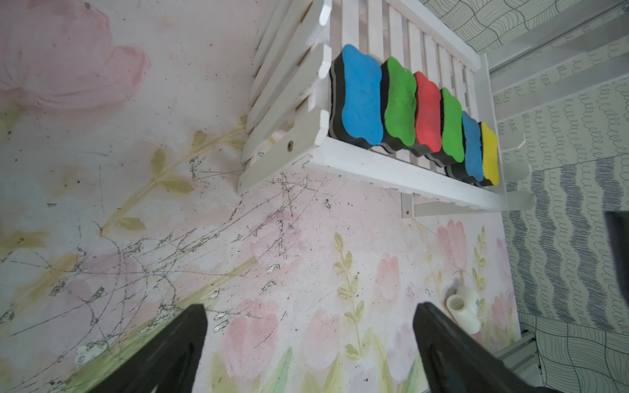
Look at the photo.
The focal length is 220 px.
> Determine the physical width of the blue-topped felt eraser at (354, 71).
3.7cm
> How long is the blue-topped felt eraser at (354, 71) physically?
7.1cm
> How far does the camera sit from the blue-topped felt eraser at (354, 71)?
16.3cm
